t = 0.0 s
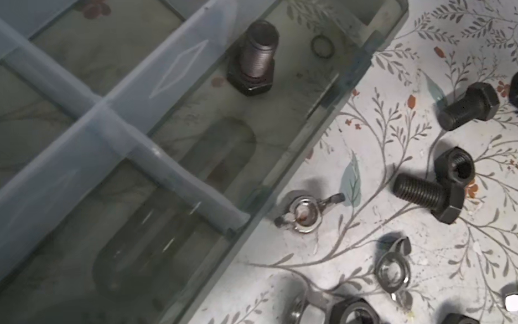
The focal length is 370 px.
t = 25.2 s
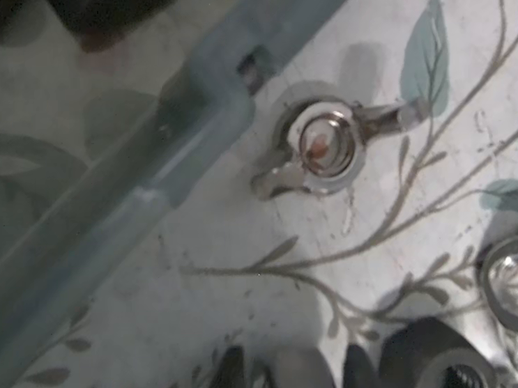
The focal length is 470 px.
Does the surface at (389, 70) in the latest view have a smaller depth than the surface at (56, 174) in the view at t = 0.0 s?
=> Yes
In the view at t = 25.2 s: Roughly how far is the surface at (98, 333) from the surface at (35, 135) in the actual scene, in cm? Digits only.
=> 3.8
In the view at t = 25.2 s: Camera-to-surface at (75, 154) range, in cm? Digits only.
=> 9.3
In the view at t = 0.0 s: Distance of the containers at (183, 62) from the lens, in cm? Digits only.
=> 17.2
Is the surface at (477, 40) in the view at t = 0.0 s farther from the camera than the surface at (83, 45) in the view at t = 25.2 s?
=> Yes
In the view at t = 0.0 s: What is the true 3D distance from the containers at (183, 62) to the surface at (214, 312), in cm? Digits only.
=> 10.8
